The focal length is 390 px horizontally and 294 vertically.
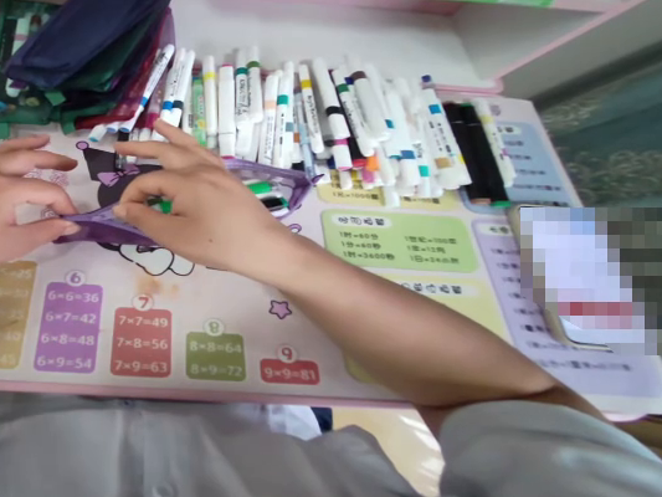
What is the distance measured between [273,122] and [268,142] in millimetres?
28

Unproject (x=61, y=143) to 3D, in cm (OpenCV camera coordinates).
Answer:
(-22.5, -12.3, 29.5)

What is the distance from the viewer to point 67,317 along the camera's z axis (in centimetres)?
27.6

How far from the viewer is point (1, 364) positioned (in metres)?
0.242

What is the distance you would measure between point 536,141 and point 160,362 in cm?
51.5

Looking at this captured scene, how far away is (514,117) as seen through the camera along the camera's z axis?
1.911ft

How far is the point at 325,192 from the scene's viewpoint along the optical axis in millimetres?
432

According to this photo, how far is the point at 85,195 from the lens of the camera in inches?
11.68

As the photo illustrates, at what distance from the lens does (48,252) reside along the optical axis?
274 millimetres

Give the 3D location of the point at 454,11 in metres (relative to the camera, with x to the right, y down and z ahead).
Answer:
(0.165, -0.416, 0.604)

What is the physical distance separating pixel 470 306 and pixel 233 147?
0.926 ft

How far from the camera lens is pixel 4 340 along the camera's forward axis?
0.807 ft

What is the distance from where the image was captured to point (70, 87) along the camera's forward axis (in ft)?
0.793

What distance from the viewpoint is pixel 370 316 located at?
28.7 centimetres

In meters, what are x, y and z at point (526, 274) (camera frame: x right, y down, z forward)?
(0.173, 0.026, 0.565)

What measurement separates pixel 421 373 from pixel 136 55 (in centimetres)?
37.1
